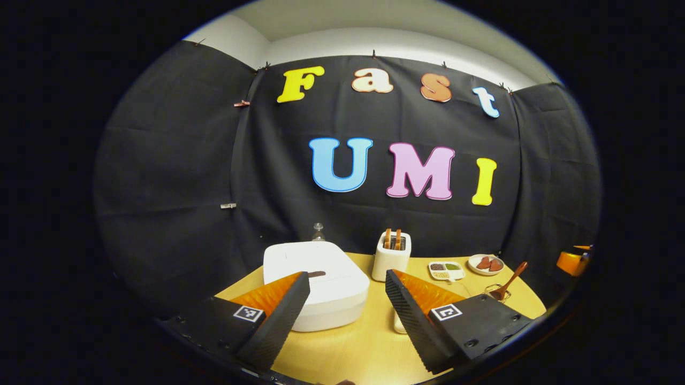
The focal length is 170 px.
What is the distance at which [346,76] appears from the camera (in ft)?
2.55

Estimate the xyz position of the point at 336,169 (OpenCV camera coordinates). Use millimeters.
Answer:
(-40, -155, 843)

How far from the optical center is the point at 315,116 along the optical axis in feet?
2.73

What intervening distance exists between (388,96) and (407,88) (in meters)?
0.13

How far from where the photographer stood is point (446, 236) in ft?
2.44

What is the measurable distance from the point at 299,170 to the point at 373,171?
15.11 inches

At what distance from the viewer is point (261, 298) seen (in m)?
0.09

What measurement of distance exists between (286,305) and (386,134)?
85.8cm

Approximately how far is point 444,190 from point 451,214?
143 millimetres

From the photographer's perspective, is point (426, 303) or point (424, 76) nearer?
point (426, 303)

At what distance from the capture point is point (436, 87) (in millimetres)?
656

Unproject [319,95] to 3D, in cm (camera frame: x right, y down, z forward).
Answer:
(-14.8, -66.0, 81.7)

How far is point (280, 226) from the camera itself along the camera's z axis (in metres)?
0.91

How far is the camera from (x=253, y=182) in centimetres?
90.2

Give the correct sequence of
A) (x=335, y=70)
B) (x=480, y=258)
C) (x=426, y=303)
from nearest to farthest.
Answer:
(x=426, y=303) < (x=480, y=258) < (x=335, y=70)

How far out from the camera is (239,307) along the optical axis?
0.211ft

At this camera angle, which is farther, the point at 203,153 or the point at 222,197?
the point at 222,197

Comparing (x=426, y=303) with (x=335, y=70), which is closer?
(x=426, y=303)

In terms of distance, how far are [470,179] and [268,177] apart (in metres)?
1.09

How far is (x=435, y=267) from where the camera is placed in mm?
611

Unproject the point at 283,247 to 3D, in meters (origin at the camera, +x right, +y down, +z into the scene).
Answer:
(-0.200, 0.188, 0.509)

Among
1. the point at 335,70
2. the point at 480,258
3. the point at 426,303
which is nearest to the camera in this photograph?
the point at 426,303

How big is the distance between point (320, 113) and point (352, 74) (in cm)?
36.5
